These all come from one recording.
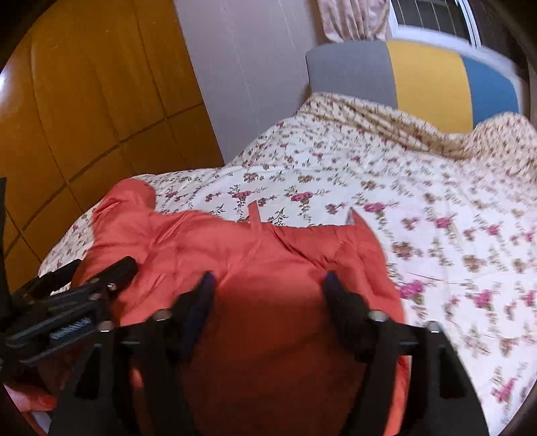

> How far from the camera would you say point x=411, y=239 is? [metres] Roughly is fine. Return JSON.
{"value_m": 0.20}
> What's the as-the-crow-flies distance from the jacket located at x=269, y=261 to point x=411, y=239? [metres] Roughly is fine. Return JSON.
{"value_m": 0.17}
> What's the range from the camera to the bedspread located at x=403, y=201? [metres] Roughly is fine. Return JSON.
{"value_m": 0.25}
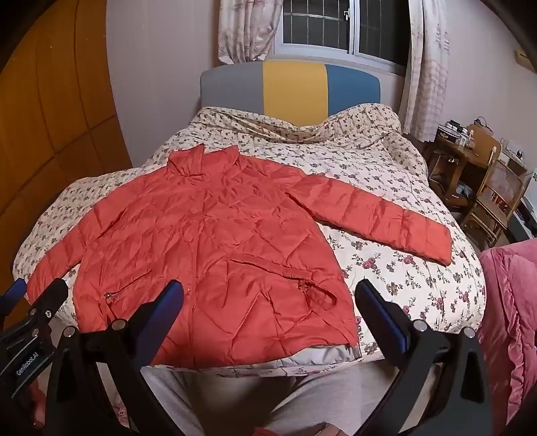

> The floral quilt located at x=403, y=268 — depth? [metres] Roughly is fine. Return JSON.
{"value_m": 0.35}
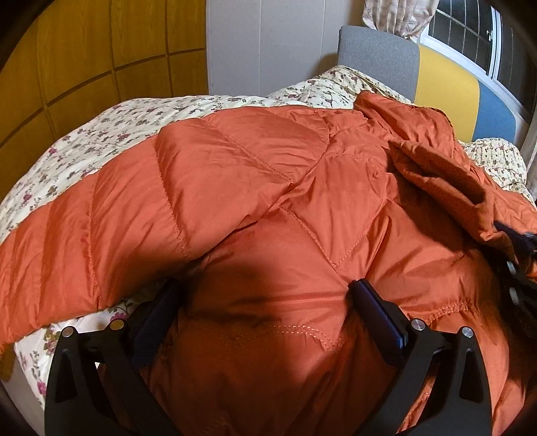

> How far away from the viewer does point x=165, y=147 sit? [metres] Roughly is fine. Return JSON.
{"value_m": 0.15}
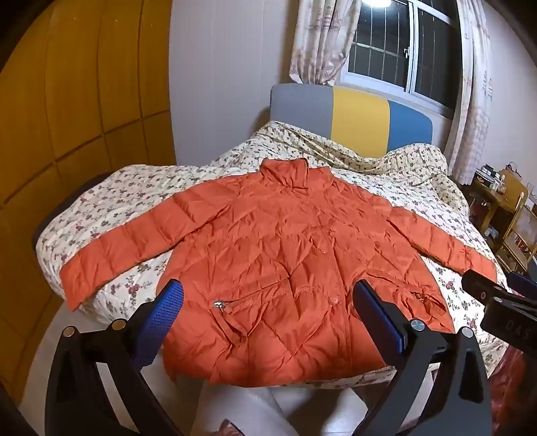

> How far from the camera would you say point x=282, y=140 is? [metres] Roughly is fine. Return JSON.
{"value_m": 1.17}
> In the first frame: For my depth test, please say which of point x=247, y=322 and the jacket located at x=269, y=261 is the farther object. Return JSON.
{"value": "jacket located at x=269, y=261"}
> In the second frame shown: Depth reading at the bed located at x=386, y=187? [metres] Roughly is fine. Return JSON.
{"value_m": 0.56}
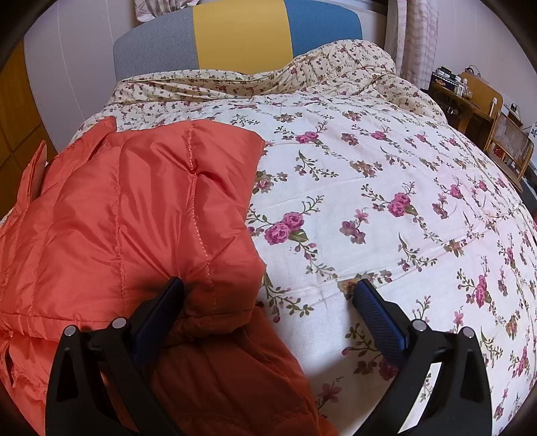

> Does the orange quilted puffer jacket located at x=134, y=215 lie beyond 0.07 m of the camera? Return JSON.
{"value": true}
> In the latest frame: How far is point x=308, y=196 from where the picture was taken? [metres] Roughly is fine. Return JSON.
{"value_m": 0.16}
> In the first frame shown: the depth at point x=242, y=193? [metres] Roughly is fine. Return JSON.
{"value_m": 0.35}
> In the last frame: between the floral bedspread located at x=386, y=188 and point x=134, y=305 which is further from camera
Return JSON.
{"value": "floral bedspread located at x=386, y=188"}
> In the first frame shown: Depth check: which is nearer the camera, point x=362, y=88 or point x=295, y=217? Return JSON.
{"value": "point x=295, y=217"}
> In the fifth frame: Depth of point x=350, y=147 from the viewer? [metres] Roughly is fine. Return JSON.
{"value_m": 0.20}
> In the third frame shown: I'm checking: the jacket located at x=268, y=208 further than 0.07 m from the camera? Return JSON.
{"value": true}
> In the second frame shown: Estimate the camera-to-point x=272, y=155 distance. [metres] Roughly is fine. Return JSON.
{"value_m": 0.78}
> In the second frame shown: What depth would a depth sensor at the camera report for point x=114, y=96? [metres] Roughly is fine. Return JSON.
{"value_m": 1.19}
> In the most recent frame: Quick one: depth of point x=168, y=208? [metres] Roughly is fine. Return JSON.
{"value_m": 0.11}
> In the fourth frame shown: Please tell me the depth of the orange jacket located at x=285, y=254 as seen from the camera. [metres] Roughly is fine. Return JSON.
{"value_m": 0.35}
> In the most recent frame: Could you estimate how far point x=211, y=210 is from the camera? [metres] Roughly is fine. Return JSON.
{"value_m": 0.11}
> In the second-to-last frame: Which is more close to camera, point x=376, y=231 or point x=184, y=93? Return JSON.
{"value": "point x=376, y=231"}
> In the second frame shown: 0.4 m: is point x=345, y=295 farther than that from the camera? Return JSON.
{"value": false}
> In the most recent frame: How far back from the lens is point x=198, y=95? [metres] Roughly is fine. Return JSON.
{"value_m": 0.65}
